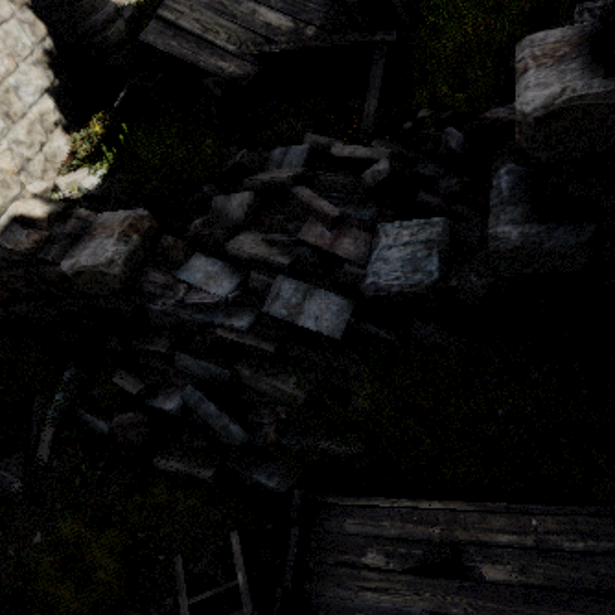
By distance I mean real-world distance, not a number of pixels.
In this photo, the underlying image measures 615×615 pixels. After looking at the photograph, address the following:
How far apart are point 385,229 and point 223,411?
212 centimetres

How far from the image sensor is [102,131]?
30.3 feet

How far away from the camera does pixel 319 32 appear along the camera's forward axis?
786cm

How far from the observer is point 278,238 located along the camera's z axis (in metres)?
5.55

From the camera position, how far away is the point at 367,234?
5.40 metres

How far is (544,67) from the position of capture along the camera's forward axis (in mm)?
3540

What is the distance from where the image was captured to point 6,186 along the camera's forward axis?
18.8 ft

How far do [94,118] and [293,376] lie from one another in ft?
20.9

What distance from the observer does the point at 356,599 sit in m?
3.78

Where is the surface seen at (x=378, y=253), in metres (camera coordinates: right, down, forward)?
(0.59, -0.43, 5.09)

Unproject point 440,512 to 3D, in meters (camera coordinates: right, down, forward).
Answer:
(0.91, 1.41, 3.91)

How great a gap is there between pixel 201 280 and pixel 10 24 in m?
5.62

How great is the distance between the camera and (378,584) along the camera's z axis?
379 centimetres

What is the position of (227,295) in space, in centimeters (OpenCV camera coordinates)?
(-73, -8, 536)

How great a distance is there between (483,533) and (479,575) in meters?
0.27

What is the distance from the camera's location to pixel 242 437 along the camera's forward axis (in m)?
4.94
